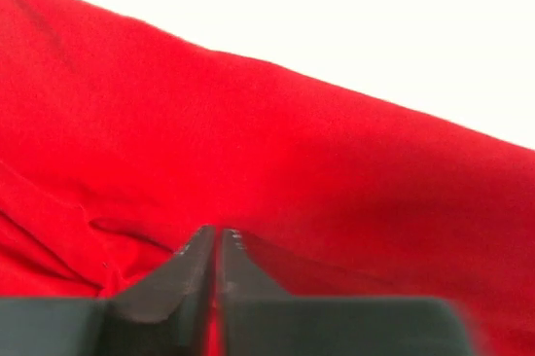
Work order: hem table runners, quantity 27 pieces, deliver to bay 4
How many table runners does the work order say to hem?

The work order says to hem 27 pieces.

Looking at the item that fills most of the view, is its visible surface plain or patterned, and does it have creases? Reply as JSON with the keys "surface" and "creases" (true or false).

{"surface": "plain", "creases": true}

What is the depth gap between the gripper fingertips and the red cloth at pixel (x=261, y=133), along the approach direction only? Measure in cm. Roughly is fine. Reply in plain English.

To be level with the red cloth at pixel (x=261, y=133), the gripper must still advance 4 cm.

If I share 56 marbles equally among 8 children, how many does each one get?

Each child gets 7 marbles.

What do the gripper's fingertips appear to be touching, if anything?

Red fabric

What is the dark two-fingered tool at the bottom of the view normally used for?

Grasping and picking things up

